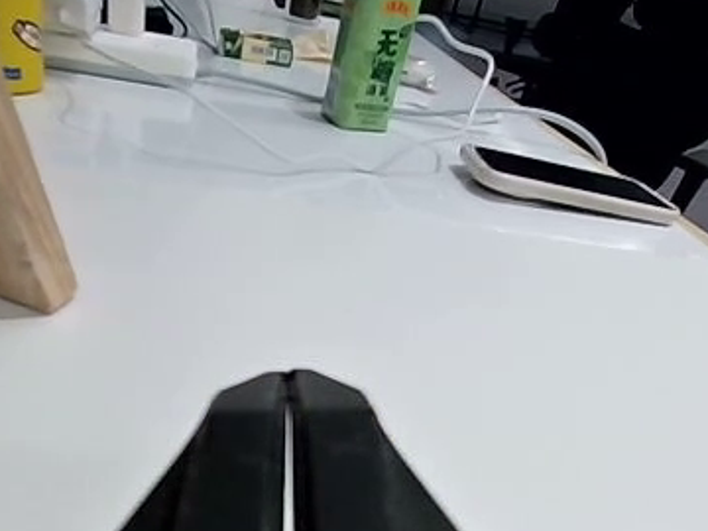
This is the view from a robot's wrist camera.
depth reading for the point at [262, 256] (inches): 12.2
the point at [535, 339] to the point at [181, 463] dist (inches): 9.9
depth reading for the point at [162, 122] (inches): 18.7
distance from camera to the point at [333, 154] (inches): 19.8
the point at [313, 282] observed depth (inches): 11.7
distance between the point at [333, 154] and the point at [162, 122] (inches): 5.4
